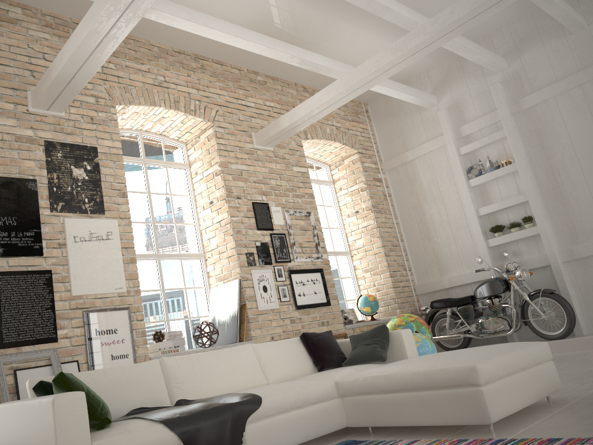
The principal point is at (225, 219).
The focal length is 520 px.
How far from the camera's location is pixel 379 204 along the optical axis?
8.85m

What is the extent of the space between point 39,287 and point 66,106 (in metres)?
1.91

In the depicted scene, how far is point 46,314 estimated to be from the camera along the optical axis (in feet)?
15.6

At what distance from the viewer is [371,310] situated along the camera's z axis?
8145 millimetres

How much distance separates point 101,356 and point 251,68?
4.81 meters

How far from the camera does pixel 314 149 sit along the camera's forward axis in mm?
8799

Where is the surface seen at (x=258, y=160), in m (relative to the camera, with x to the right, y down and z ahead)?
(0.47, -0.83, 7.27)

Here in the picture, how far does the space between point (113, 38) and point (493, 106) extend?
241 inches

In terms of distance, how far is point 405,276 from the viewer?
8.68 meters

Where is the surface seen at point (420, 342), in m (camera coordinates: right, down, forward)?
(2.22, 1.39, 5.88)

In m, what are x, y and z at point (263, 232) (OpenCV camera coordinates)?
(0.51, 0.17, 6.88)

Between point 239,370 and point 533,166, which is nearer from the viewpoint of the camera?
point 239,370

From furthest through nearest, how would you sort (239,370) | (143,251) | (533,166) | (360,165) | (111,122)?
1. (360,165)
2. (533,166)
3. (143,251)
4. (111,122)
5. (239,370)

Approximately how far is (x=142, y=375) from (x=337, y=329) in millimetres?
4102

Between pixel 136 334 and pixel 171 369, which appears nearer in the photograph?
pixel 171 369

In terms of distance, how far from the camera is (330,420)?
11.9 feet

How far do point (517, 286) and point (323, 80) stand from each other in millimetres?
4252

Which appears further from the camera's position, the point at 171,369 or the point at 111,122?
the point at 111,122

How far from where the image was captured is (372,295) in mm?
8230

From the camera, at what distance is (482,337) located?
7.47 metres

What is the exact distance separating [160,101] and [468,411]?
484cm

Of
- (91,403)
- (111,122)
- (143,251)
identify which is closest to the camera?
(91,403)

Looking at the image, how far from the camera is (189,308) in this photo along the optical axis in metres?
6.61
